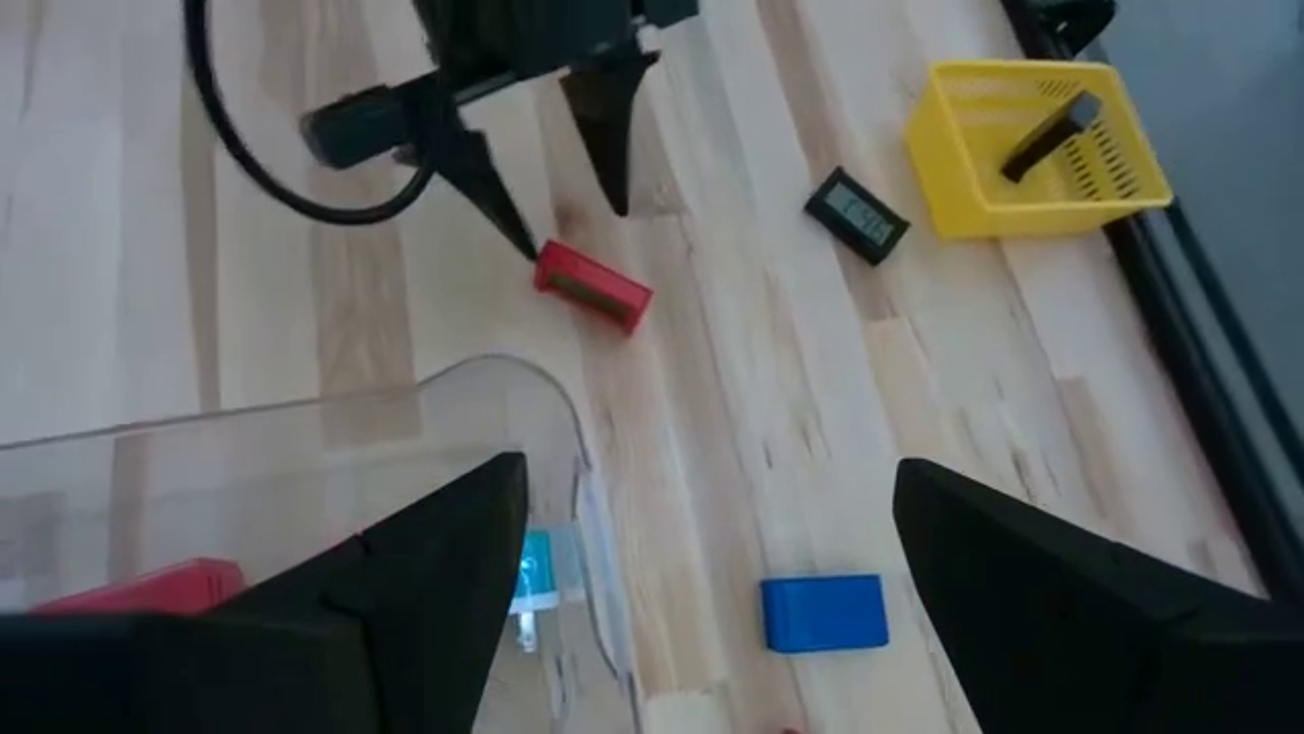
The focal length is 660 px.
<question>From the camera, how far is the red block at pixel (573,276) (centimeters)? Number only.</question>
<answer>34.6</answer>
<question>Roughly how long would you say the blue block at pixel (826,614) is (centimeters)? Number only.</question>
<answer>6.3</answer>
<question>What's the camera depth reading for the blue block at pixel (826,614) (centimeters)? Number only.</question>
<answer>33.3</answer>
